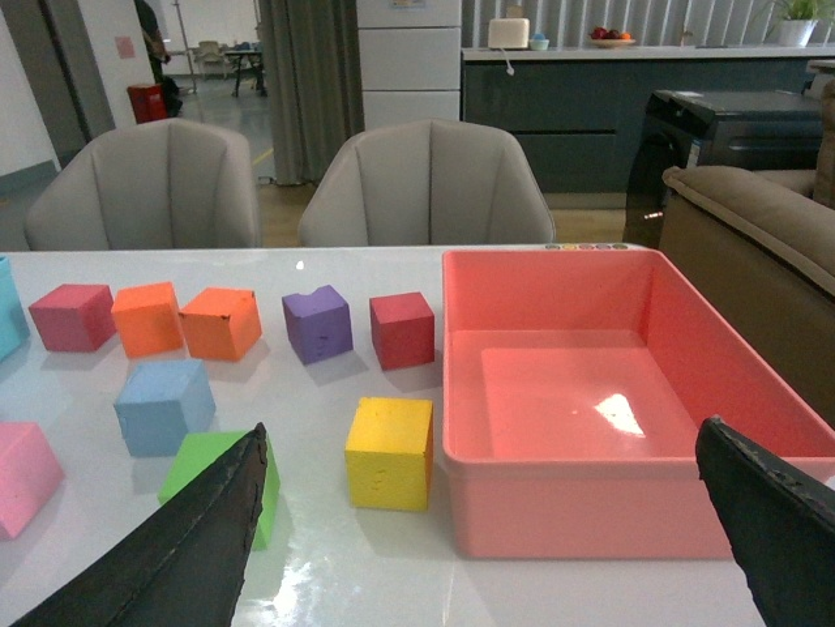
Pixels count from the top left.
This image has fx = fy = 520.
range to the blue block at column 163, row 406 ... 434 millimeters
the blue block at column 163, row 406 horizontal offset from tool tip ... 223 millimeters to the left
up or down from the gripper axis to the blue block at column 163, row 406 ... down
